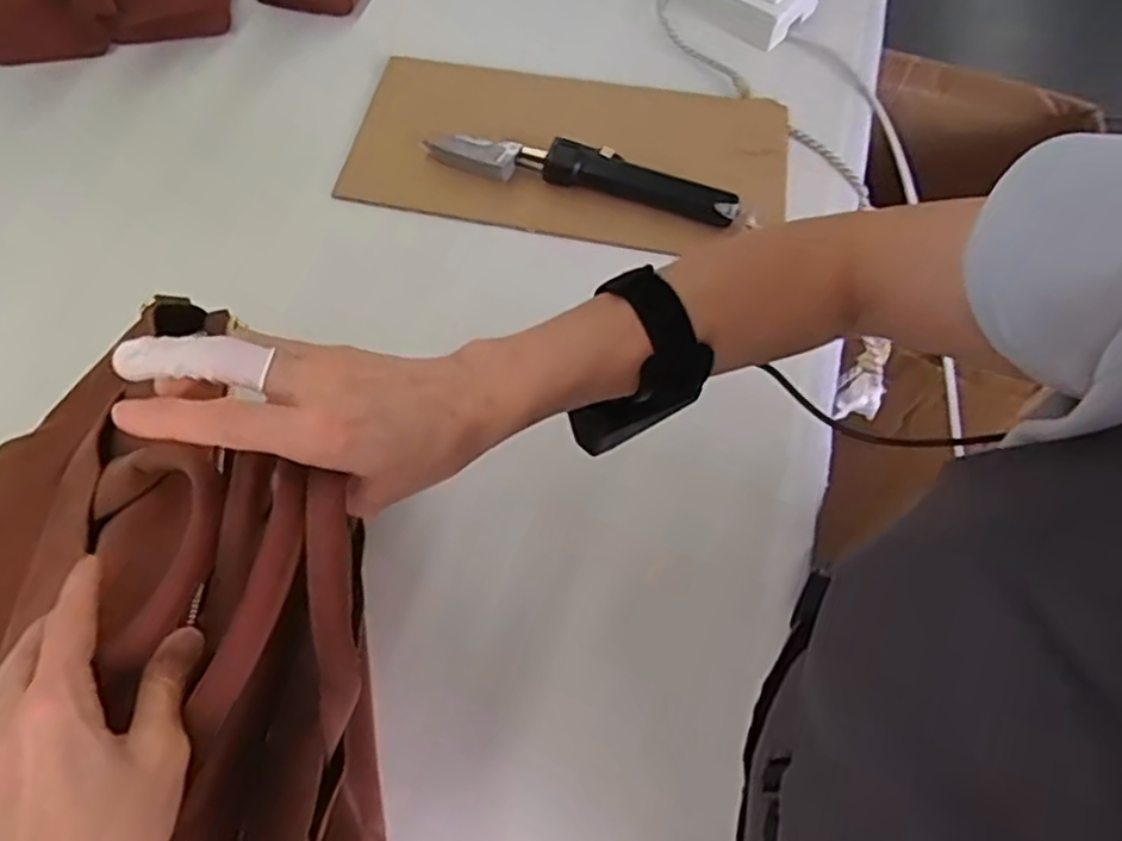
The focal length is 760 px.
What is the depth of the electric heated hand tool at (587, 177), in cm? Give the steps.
Opposite edges: (424, 141), (742, 209)
Real size across the line of sight ≈ 28.3 cm
Size in pixels = sqrt((742 - 424)^2 + (209 - 141)^2) = 325 px
Depth = focal length * real size / size in pixels = 760 * 28.3 / 325 = 66.2 cm
